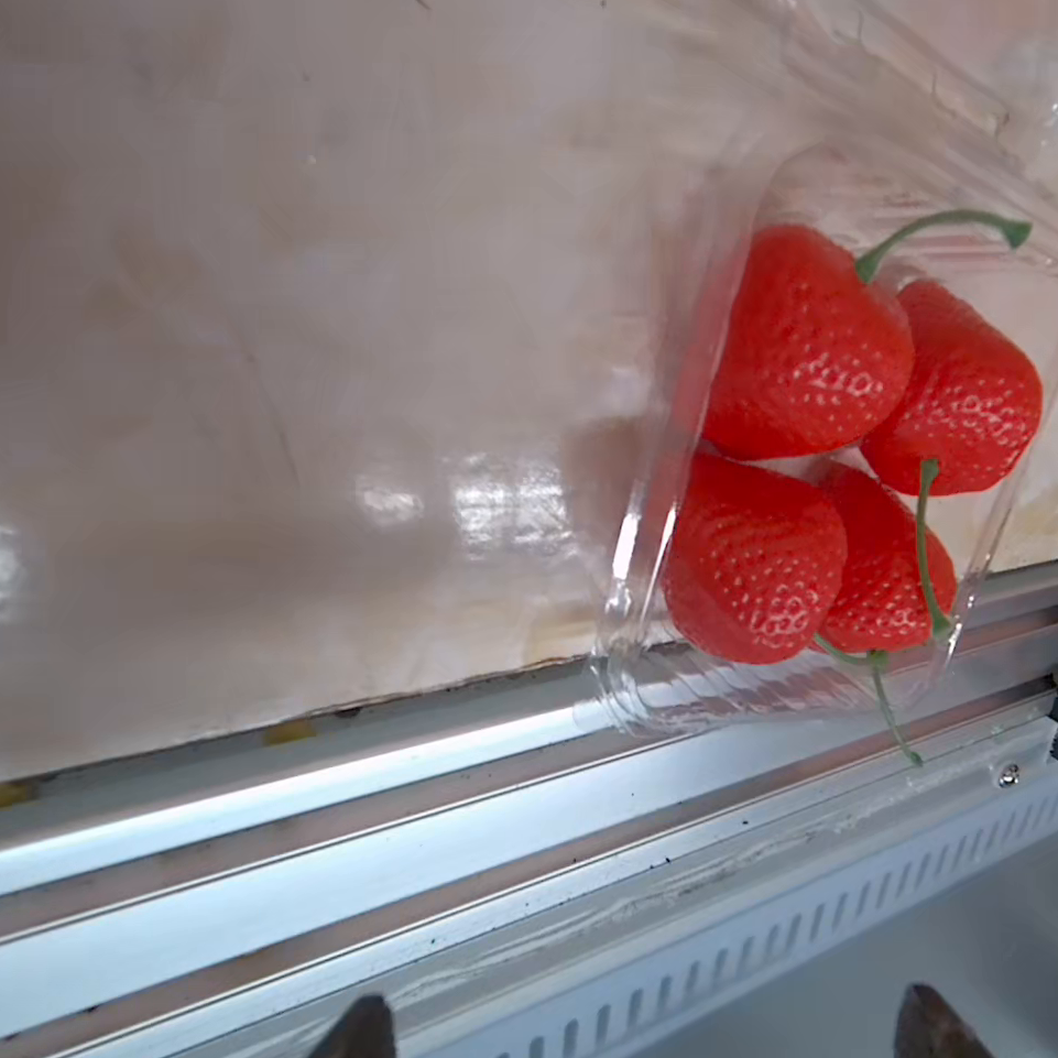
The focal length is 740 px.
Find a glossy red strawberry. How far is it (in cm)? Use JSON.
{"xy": [752, 574], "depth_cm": 13.4}
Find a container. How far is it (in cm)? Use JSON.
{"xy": [966, 69], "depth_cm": 15.7}
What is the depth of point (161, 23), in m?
0.093
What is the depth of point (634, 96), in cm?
12.5
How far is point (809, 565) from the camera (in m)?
0.134
